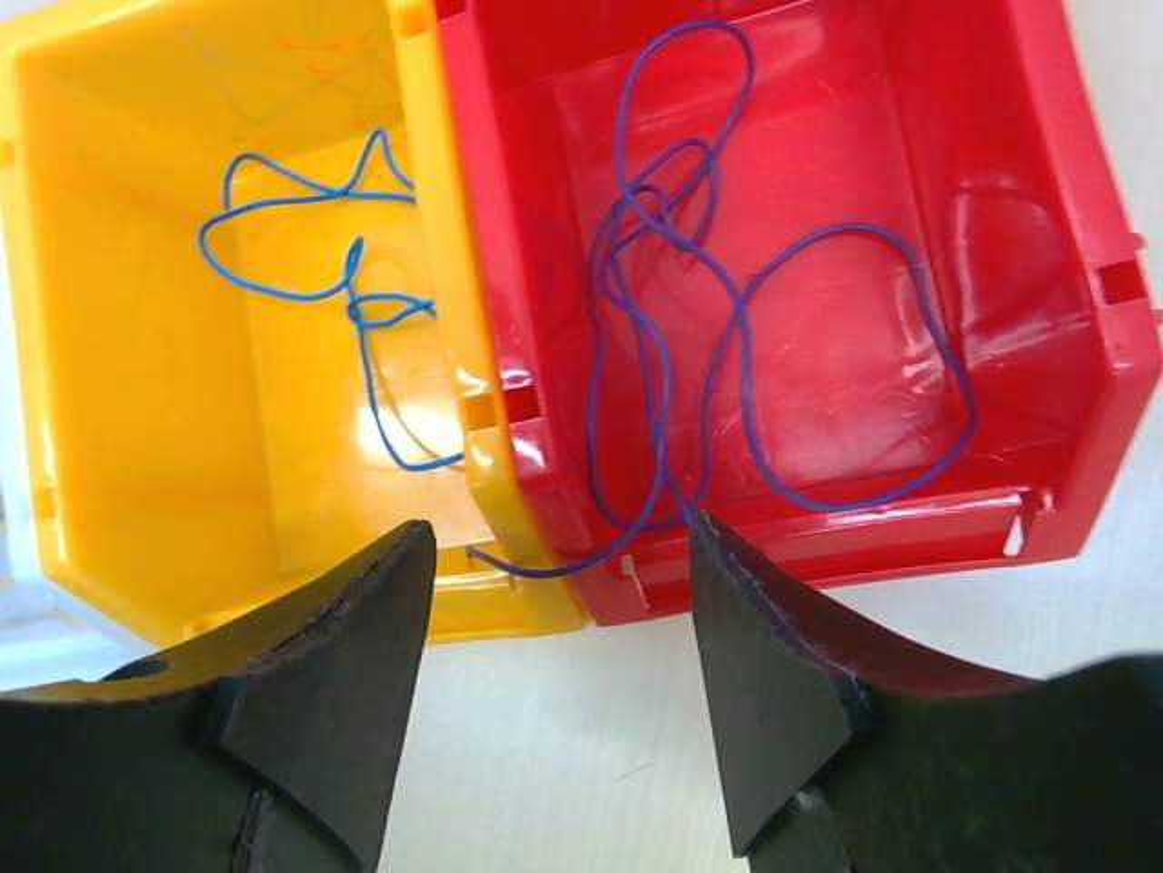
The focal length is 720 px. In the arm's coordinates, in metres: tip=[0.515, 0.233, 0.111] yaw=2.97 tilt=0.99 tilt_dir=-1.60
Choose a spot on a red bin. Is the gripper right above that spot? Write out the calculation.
Red bin: pixel (927, 119)
Where the gripper would land: (572, 532)
Error right in the image: about 0.089 m
Error up in the image: about 0.108 m
Image right, in the arm's axes = (cos(yaw), sin(yaw)) = (cos(2.97), sin(2.97)) = (-0.985, 0.171)
Image up, in the arm's axes = (-sin(yaw), cos(yaw)) = (-0.171, -0.985)
Move = error right * image right + error up * image up = 0.089 * (-0.985, 0.171) + 0.108 * (-0.171, -0.985) = (-0.106, -0.091) m
Target = tip + move = (0.515, 0.233) + (-0.106, -0.091) = (0.409, 0.142) m
Distance to move = sqrt((-0.106)^2 + (-0.091)^2) = 0.140 m
Lined up (within 0.02 m)? 0.140 >= 0.02, so no
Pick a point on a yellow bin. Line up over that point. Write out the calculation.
Yellow bin: pixel (208, 459)
Where the gripper would land: (572, 532)
Error right in the image: about -0.121 m
Error up in the image: about 0.022 m
Image right, in the arm's axes = (cos(yaw), sin(yaw)) = (cos(2.97), sin(2.97)) = (-0.985, 0.171)
Image up, in the arm's axes = (-sin(yaw), cos(yaw)) = (-0.171, -0.985)
Move = error right * image right + error up * image up = -0.121 * (-0.985, 0.171) + 0.022 * (-0.171, -0.985) = (0.115, -0.042) m
Target = tip + move = (0.515, 0.233) + (0.115, -0.042) = (0.630, 0.191) m
Distance to move = sqrt(0.115^2 + (-0.042)^2) = 0.122 m
Lined up already (within 0.02 m)? 0.122 >= 0.02, so no
